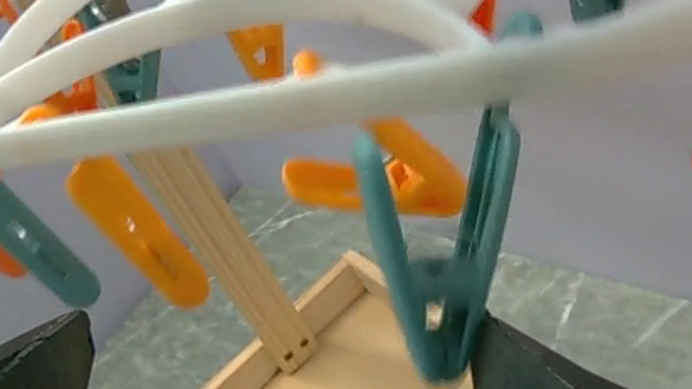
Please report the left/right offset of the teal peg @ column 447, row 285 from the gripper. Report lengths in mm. Right by 35 millimetres.
